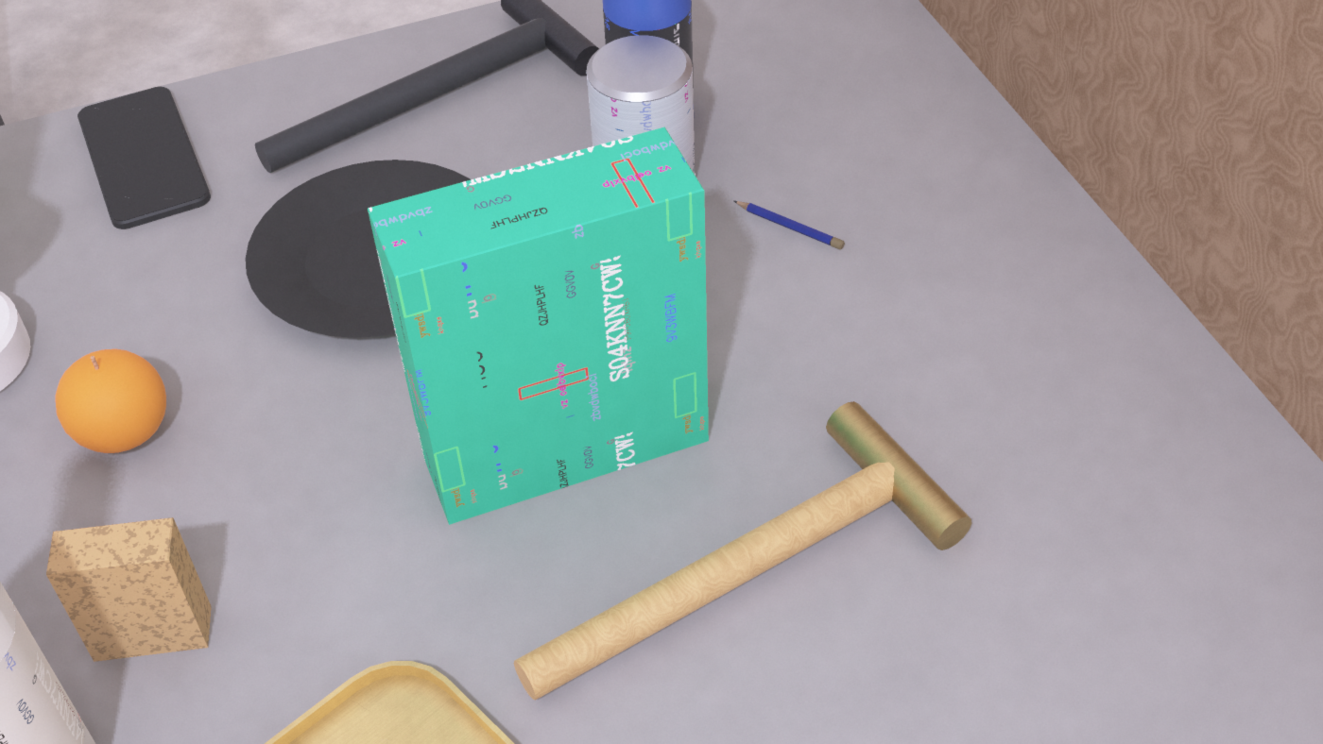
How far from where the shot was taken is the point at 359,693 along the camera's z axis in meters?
0.907

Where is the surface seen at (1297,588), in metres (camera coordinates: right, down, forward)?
(0.373, 0.127, 0.938)

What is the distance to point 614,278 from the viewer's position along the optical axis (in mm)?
890

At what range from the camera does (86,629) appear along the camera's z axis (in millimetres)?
906

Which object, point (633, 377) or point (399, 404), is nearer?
point (633, 377)

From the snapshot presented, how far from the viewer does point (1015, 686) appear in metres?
0.900

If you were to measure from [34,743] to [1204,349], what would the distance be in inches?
29.63

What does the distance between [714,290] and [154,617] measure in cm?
43.5

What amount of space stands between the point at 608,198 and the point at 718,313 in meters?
0.253

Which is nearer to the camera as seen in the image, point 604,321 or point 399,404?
point 604,321

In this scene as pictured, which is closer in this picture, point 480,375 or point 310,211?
point 480,375

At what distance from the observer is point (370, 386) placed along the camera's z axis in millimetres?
1069

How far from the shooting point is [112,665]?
92.9cm

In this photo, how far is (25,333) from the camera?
1.091 meters

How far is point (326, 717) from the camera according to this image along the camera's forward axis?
89.8 cm

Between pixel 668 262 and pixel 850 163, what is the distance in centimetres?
35.0

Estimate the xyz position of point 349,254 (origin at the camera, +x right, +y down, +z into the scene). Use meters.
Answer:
(-0.224, -0.084, 1.150)
